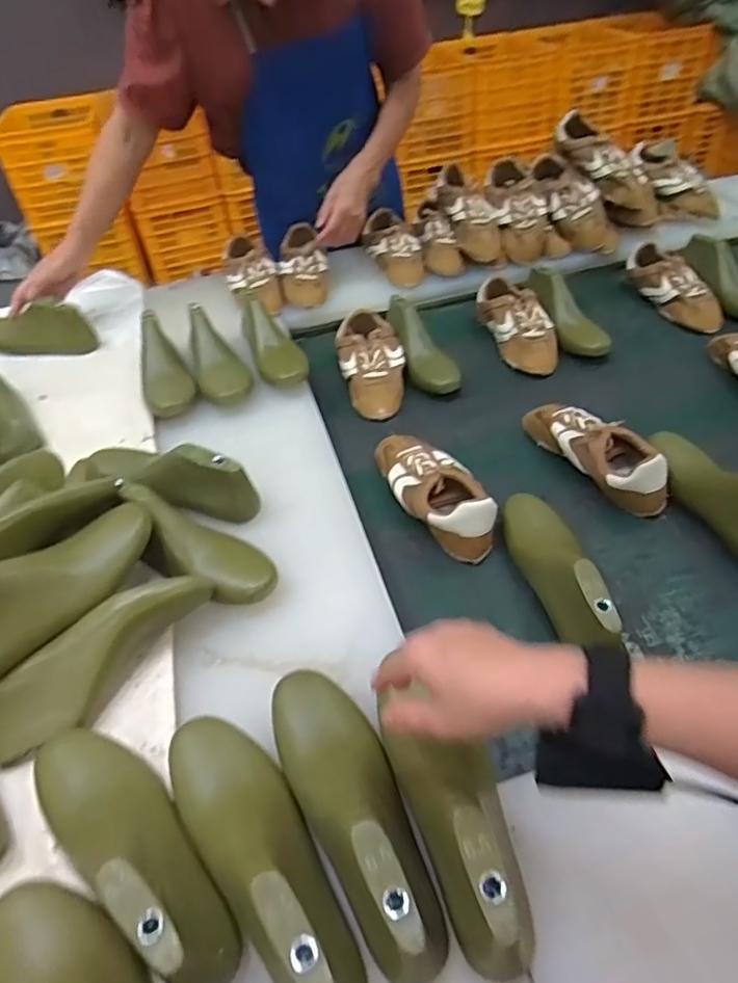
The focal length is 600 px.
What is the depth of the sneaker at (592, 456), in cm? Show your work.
Edge pixels: (536, 408), (666, 508)
Actual size across the line of sight ≈ 21.7 cm
Apparent size = √((666 - 536)² + (508 - 408)²) = 164 px
Distance = focal length × actual size / apparent size = 600 × 21.7 / 164 = 79.4 cm
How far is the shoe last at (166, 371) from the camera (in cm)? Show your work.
Edge pixels: (142, 314), (189, 409)
Actual size across the line of sight ≈ 16.2 cm
Apparent size = √((189 - 142)² + (409 - 314)²) = 106 px
Distance = focal length × actual size / apparent size = 600 × 16.2 / 106 = 91.7 cm
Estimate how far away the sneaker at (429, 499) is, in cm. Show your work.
Edge pixels: (381, 440), (491, 550)
Actual size across the line of sight ≈ 19.8 cm
Apparent size = √((491 - 381)² + (550 - 440)²) = 156 px
Distance = focal length × actual size / apparent size = 600 × 19.8 / 156 = 76.2 cm
